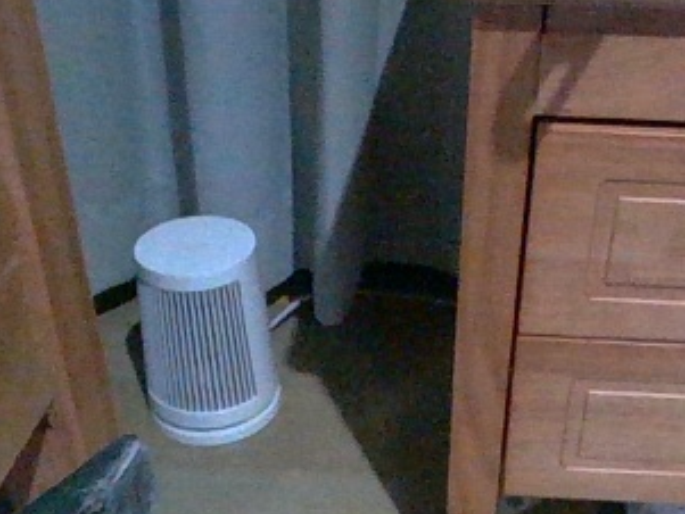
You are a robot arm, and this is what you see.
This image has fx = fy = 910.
Estimate the camera's range to the small white ribbed appliance at x=208, y=328. Use cm. Round it. Spell it out.
=> Eighty-four centimetres
depth of point x=210, y=453
Use cm. Round it. Spell it out.
=> Eighty-six centimetres
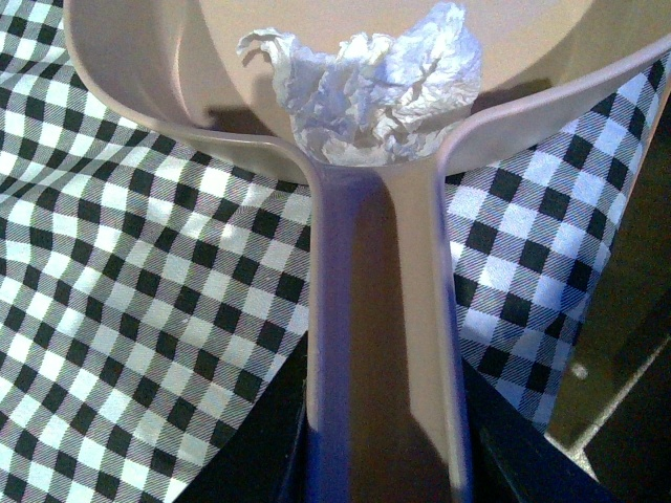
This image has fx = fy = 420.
Estimate the camera's range to the beige dustpan at x=158, y=73. Use cm. Round it. Spell it out.
=> Seventeen centimetres
depth of point x=177, y=62
Use cm. Round it. Spell it out.
=> Eighteen centimetres
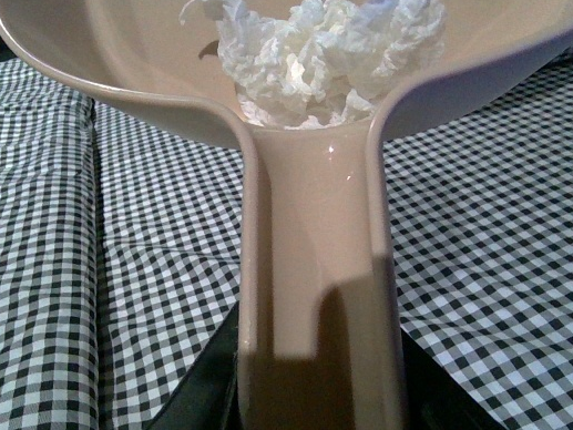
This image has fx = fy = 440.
Estimate the camera's range to the black-and-white checked bedsheet at x=13, y=285. Use cm. Round it. Spell it out.
=> Forty-seven centimetres
depth of the beige plastic dustpan at x=113, y=41
Use cm. Round it. Spell it out.
=> Eighteen centimetres
